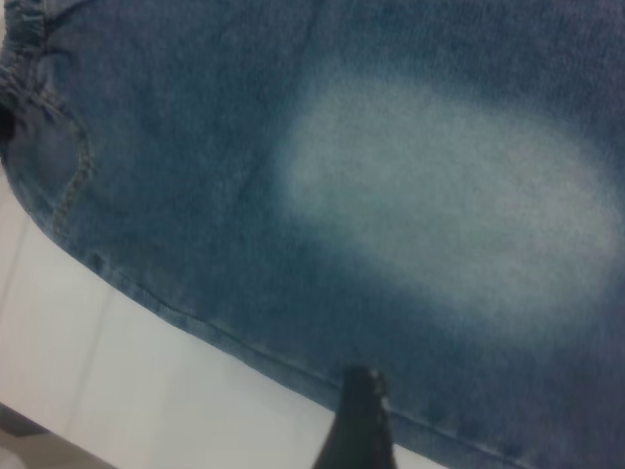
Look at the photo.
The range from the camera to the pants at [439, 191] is 0.30 m.
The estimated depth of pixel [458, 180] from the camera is 0.30 m.
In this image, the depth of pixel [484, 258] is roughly 0.29 m.
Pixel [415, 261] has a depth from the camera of 0.30 m.
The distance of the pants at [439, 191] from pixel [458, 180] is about 0.01 m.
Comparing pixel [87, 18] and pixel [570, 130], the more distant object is pixel [87, 18].
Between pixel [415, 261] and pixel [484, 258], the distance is 0.03 m.
